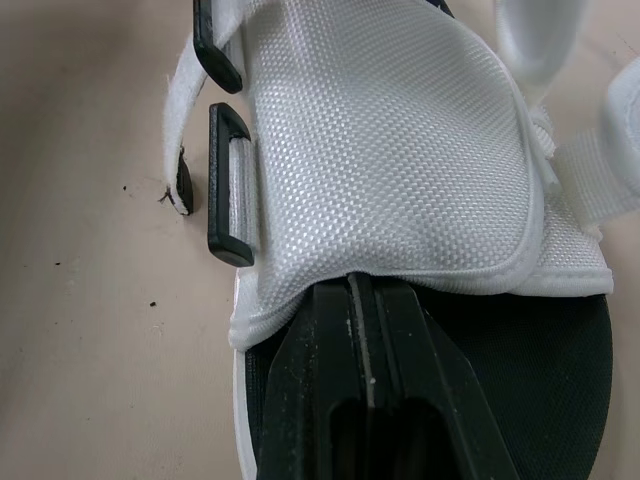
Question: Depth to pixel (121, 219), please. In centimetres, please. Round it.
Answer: around 14 cm

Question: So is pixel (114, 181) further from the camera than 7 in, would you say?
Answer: no

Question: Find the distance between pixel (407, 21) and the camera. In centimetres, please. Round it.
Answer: around 11 cm

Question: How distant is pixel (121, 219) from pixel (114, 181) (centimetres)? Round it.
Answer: around 2 cm

